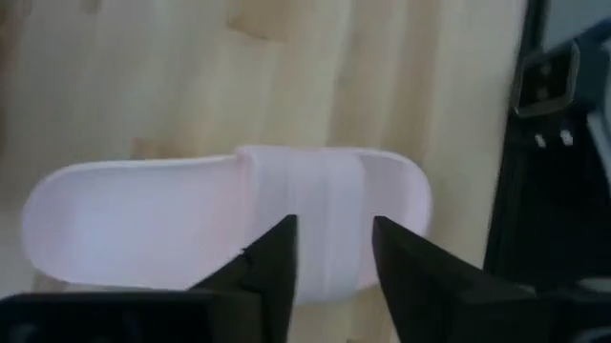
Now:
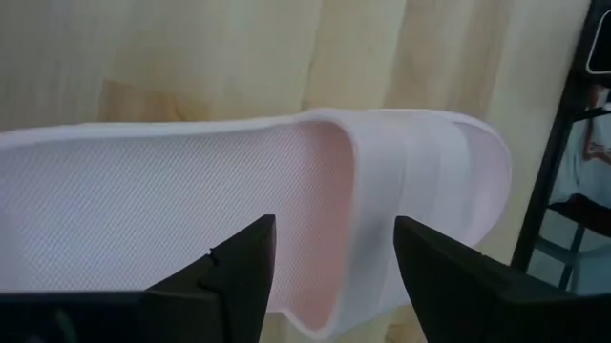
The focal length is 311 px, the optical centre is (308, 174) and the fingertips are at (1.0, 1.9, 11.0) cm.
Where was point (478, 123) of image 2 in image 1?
[390, 155]
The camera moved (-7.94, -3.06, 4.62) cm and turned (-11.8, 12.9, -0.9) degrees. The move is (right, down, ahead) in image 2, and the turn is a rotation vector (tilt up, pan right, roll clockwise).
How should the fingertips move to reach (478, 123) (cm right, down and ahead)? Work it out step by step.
Same point in image 1: (390, 155)
Lens distortion: small
Corrected for the turn = (390, 155) rotated by (11.8, -12.9, 0.9) degrees = (320, 91)
Disparity in x = 320 - 478 = -158 px
Pixels from centre = 320 - 308 = 12 px
Depth = (focal length × move right - pixels from centre × move ahead) / disparity = (311 × (-7.94) - 12 × 4.62) / (-158) = (-2469.34 - 55.44) / (-158) = -2524.78 / (-158) = 16.0 cm
Right of the camera ≈ 8.9 cm
Down from the camera ≈ -2.7 cm
Offset = (right, down, depth) - fingertips = (8.9, -2.7, 16.0) - (1.0, 1.9, 11.0) = (7.9, -4.6, 5.0) cm
Between the fingers? no
